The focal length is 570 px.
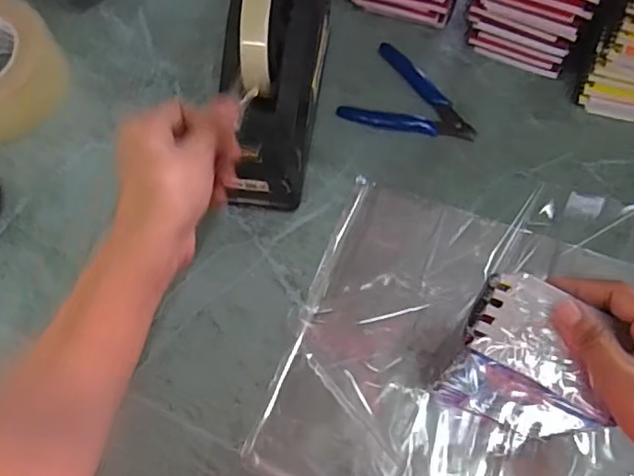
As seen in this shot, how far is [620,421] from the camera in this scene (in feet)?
0.933

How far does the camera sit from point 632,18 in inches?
18.10

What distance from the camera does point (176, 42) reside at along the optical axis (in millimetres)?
589

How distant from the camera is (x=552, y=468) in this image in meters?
0.420

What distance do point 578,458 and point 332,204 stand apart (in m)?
0.279

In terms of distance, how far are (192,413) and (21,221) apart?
0.242 meters

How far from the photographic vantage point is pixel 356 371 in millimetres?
446

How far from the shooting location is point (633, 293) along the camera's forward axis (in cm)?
30.4

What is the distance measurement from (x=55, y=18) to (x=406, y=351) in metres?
0.490

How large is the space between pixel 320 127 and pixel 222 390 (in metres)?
0.252

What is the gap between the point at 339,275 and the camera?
0.472 metres

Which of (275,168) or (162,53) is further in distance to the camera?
(162,53)

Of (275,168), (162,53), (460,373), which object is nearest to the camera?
(460,373)

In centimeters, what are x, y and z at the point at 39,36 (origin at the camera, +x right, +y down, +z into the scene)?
(-25.4, -18.3, 53.6)

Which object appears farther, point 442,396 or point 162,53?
point 162,53

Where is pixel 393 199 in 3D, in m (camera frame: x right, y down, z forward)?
(0.067, -0.033, 0.505)

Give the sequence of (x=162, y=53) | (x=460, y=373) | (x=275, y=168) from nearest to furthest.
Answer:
(x=460, y=373) → (x=275, y=168) → (x=162, y=53)

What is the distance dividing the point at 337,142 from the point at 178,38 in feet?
0.673

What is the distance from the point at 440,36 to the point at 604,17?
15.0 cm

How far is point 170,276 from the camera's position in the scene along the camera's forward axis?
33.6cm

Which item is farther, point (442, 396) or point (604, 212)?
point (604, 212)

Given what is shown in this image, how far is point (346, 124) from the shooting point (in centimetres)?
53.5

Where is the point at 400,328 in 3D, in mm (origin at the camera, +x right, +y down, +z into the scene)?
(67, 74, 459)
